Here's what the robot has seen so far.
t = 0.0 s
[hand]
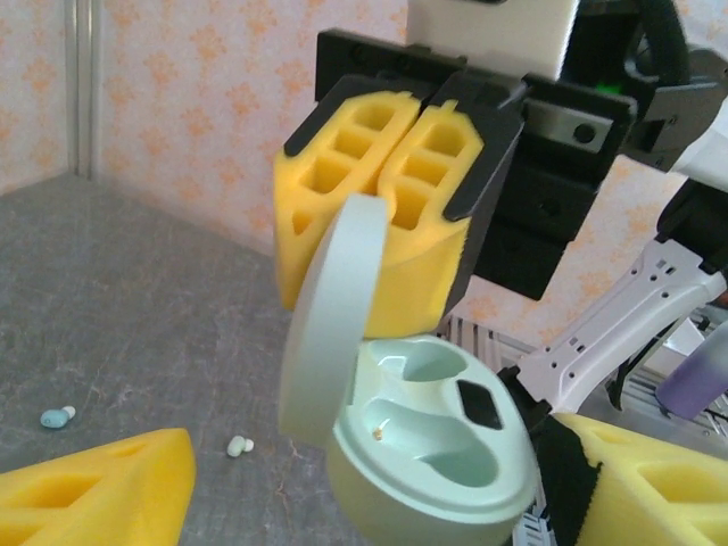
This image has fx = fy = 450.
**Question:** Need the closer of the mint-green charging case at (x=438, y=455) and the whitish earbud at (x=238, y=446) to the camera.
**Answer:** Comparing how far the mint-green charging case at (x=438, y=455) and the whitish earbud at (x=238, y=446) are from the camera, the nearer is the mint-green charging case.

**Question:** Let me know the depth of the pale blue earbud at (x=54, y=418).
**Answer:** The pale blue earbud at (x=54, y=418) sits 41.3cm from the camera.

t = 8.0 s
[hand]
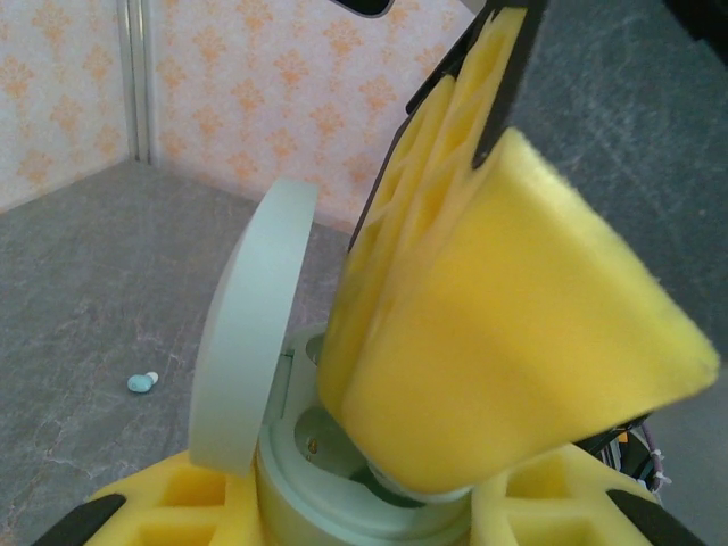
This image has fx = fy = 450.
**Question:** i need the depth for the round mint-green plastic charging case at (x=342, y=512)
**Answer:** The z-distance from the camera to the round mint-green plastic charging case at (x=342, y=512) is 6.2cm.

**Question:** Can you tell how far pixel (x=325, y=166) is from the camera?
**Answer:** The distance from the camera to pixel (x=325, y=166) comes out to 76.7cm.

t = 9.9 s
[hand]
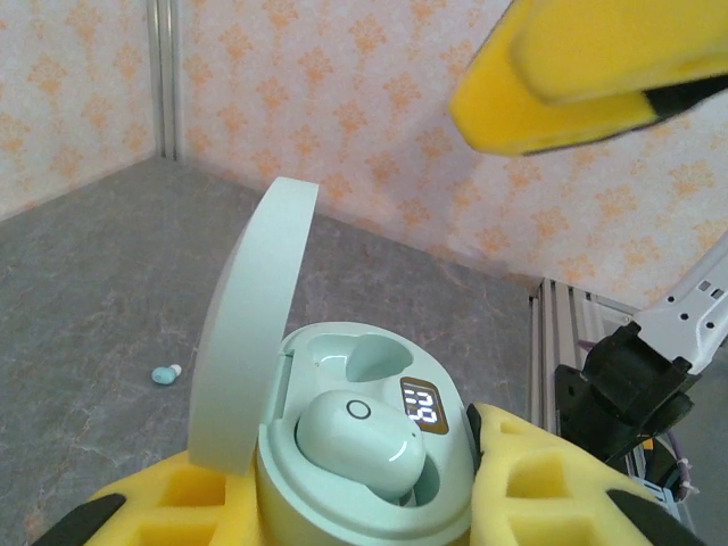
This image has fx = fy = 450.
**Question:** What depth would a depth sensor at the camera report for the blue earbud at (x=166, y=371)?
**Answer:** The estimated depth of the blue earbud at (x=166, y=371) from the camera is 43.7cm.

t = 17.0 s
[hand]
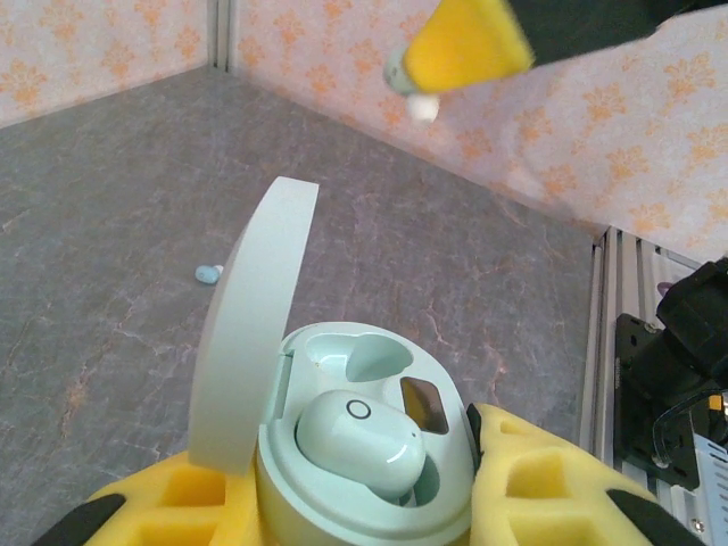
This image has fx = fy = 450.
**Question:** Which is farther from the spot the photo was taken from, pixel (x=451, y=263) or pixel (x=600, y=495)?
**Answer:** Comparing pixel (x=451, y=263) with pixel (x=600, y=495), the object at greater depth is pixel (x=451, y=263).

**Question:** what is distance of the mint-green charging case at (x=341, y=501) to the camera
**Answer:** The z-distance from the camera to the mint-green charging case at (x=341, y=501) is 6.3cm.

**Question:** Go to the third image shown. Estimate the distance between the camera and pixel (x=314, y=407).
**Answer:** Seen from the camera, pixel (x=314, y=407) lies at a depth of 7.2cm.

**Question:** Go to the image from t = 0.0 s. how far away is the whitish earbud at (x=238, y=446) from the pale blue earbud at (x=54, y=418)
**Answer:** The pale blue earbud at (x=54, y=418) and the whitish earbud at (x=238, y=446) are 17.2cm apart.

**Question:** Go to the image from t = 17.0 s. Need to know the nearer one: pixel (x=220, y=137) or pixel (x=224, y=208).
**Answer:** When pixel (x=220, y=137) and pixel (x=224, y=208) are compared by distance to the camera, the closer is pixel (x=224, y=208).

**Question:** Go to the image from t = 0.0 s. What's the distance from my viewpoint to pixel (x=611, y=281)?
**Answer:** The camera sees pixel (x=611, y=281) at a depth of 71.6cm.

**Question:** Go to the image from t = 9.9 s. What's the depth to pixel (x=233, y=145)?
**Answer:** The depth at pixel (x=233, y=145) is 81.9cm.

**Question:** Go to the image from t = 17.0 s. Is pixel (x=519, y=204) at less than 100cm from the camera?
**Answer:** yes

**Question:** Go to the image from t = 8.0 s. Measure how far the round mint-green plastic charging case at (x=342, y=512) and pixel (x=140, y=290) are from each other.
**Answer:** A straight line from the round mint-green plastic charging case at (x=342, y=512) to pixel (x=140, y=290) would be 54.7cm long.

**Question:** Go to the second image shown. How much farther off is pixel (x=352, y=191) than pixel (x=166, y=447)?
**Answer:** Measured from the camera, pixel (x=352, y=191) sits behind pixel (x=166, y=447) by 38.6cm.

